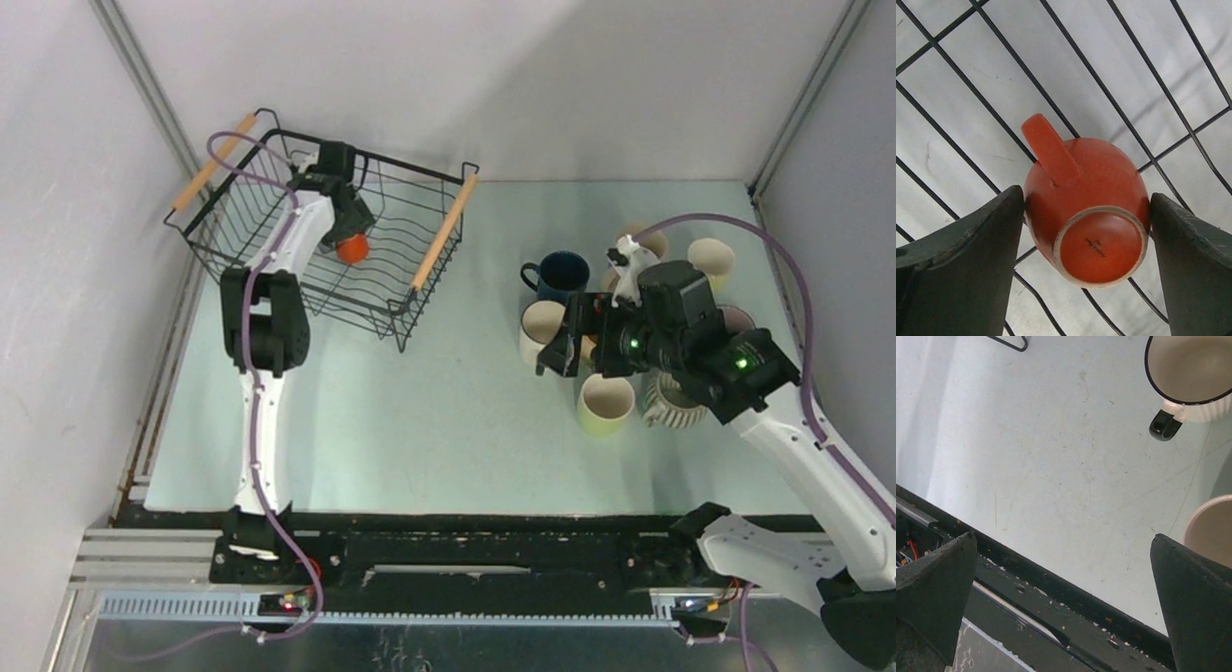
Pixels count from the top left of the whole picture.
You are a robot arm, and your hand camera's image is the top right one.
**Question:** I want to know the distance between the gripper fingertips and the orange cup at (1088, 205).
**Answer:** I'd put it at 34 millimeters.

